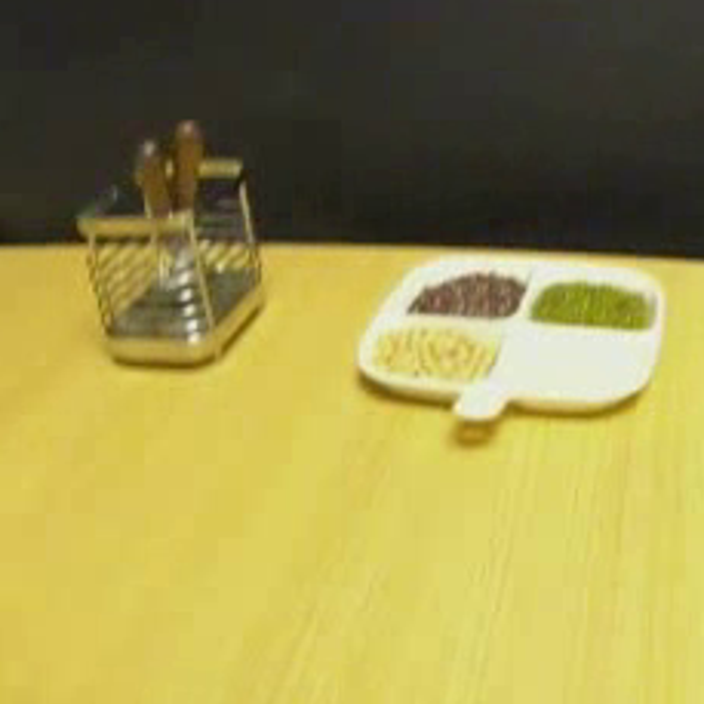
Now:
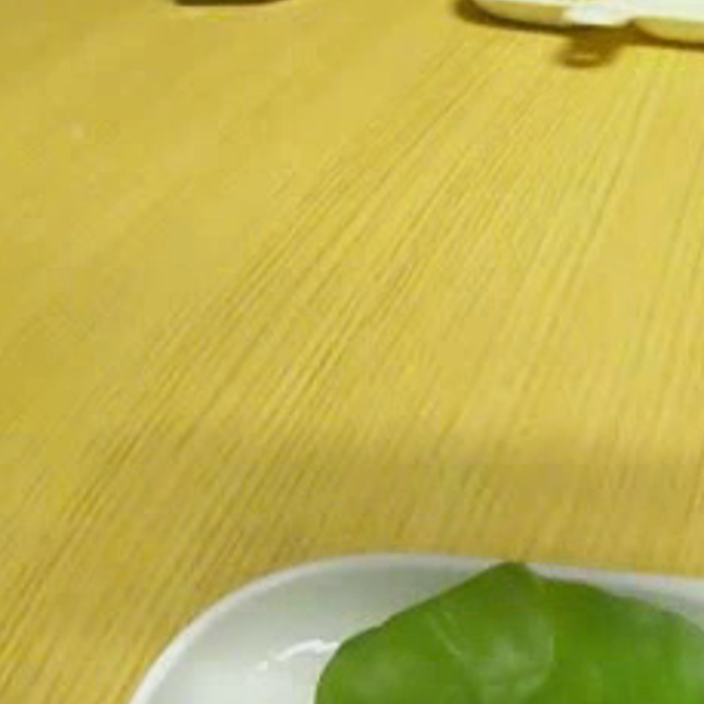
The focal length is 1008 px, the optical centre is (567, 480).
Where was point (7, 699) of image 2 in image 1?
out of view
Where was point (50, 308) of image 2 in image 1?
[86, 688]
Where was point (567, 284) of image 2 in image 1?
[486, 662]
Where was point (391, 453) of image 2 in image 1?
out of view
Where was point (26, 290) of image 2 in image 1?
[59, 670]
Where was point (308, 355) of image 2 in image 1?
out of view
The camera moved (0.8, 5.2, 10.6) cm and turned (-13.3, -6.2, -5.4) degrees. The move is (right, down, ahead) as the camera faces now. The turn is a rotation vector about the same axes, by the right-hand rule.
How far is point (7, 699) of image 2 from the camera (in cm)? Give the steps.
Match in image 1: out of view, so can't triangulate
Depth ≈ 18.9 cm
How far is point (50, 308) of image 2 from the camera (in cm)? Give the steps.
Match in image 1: (86, 688)
Lens distortion: too large to triangulate
Depth ≈ 27.9 cm
